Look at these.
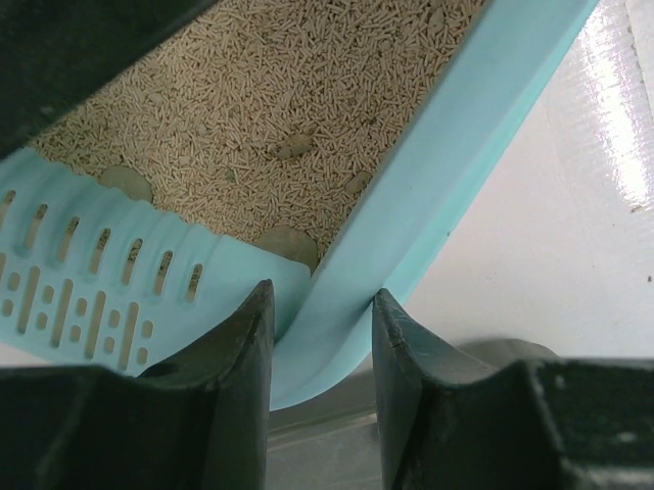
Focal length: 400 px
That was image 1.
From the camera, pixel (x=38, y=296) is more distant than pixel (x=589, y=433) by 148 millimetres.
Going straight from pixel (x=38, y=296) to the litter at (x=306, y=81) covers 164 millimetres.
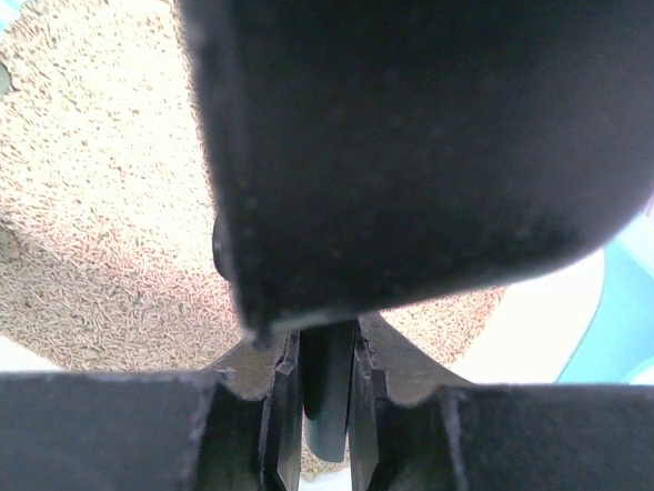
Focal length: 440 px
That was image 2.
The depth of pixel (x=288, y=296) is 61 millimetres.
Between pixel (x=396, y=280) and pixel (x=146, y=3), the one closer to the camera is pixel (x=396, y=280).
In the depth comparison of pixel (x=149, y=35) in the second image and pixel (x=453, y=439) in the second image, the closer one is pixel (x=453, y=439) in the second image.
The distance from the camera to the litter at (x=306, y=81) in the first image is 204 millimetres.
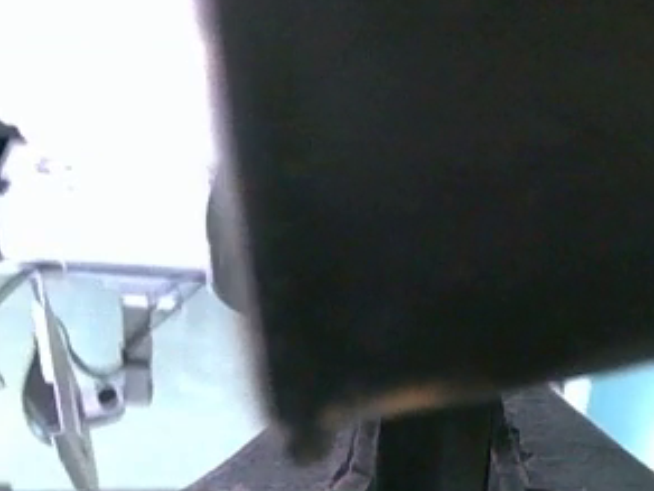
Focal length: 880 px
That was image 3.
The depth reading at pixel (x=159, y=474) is 1179 millimetres.
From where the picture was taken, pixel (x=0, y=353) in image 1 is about 300 millimetres away.
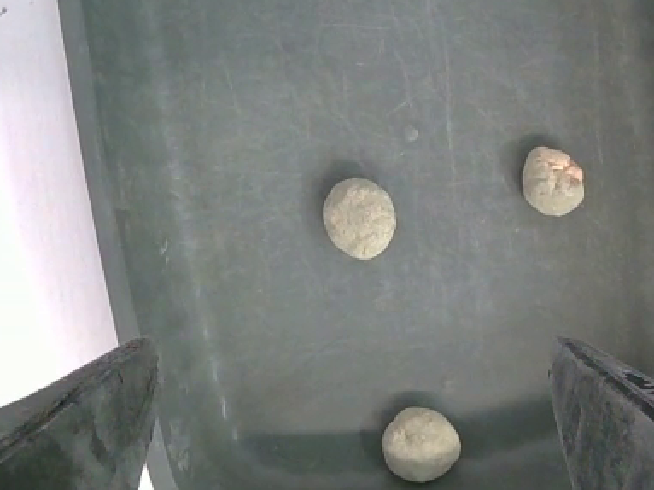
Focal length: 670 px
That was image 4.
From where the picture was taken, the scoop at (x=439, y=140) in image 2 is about 52 millimetres away.
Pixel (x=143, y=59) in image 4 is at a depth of 297 millimetres.
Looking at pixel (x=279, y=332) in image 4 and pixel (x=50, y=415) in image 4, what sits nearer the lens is pixel (x=50, y=415) in image 4.
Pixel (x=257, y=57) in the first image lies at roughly 203 millimetres from the camera.
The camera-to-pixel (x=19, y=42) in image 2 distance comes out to 272 millimetres.
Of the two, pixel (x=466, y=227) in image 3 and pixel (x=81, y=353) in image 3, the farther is pixel (x=81, y=353) in image 3.
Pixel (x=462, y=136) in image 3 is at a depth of 48 millimetres.
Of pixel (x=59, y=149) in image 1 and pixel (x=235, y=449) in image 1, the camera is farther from pixel (x=59, y=149) in image 1.
